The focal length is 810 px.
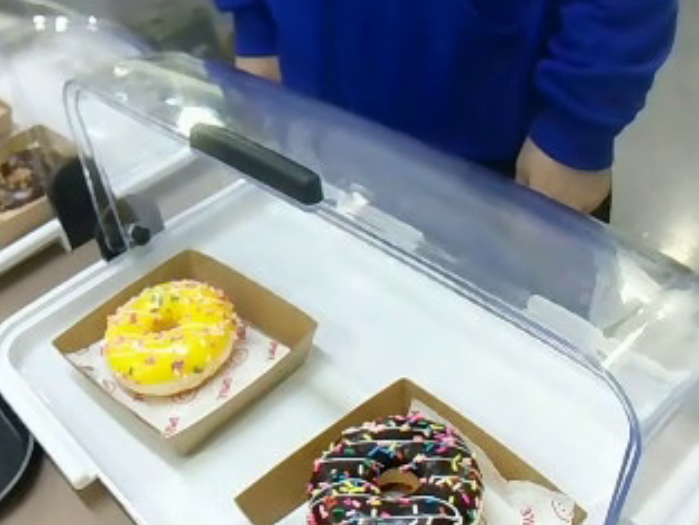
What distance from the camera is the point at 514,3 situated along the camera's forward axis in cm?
58.8

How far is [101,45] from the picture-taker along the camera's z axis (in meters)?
0.591

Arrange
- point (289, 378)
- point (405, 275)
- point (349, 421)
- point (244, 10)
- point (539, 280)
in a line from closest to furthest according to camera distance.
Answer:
point (539, 280)
point (349, 421)
point (289, 378)
point (405, 275)
point (244, 10)

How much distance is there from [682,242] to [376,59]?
1.376 metres

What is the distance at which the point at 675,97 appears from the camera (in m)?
2.313

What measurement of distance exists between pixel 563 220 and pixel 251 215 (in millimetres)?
366

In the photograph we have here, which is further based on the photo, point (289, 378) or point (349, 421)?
point (289, 378)

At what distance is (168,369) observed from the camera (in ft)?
1.685

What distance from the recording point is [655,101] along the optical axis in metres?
2.298

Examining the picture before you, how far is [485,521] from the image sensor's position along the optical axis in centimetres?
42.2

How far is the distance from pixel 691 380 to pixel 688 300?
0.041 metres

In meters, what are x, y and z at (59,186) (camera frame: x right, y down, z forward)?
(-0.245, -0.069, 0.658)

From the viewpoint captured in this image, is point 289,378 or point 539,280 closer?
point 539,280

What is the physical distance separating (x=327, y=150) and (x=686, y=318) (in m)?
0.188

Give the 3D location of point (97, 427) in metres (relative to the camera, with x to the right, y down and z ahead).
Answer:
(-0.167, 0.109, 0.510)

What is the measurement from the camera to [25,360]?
56.6 cm

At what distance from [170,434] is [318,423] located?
0.311ft

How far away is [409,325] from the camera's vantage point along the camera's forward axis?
0.562 metres

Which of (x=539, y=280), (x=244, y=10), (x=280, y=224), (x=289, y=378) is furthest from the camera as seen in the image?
(x=244, y=10)

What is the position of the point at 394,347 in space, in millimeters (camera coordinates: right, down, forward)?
(31, 57, 545)

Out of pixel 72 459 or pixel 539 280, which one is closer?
pixel 539 280

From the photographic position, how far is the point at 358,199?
36.2 cm

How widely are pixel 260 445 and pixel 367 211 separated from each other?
0.653 feet
